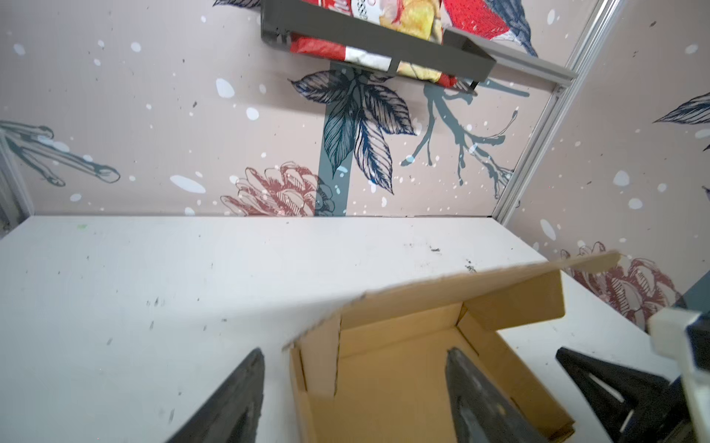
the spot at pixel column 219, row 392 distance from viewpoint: 7 centimetres
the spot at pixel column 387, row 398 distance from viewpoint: 30 centimetres
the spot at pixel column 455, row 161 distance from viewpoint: 74 centimetres
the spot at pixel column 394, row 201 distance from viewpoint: 74 centimetres
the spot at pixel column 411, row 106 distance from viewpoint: 62 centimetres
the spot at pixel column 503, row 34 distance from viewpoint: 59 centimetres
